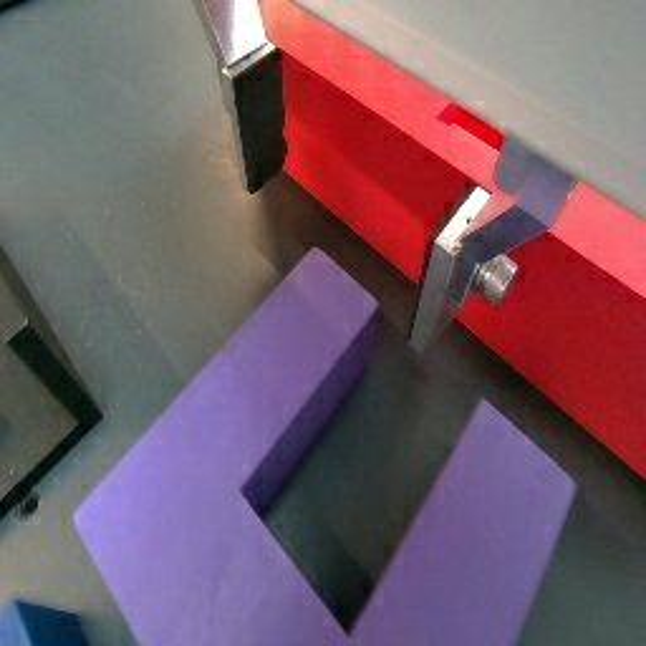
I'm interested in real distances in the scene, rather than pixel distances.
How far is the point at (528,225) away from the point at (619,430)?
About 8.0 cm.
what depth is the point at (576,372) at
That's 13.4 cm.
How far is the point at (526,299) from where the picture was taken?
That's 13.5 cm.
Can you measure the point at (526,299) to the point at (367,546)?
Roughly 8.3 cm in a straight line.
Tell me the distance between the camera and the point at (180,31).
The point at (180,31) sits about 27.0 cm away.
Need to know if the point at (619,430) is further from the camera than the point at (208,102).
no
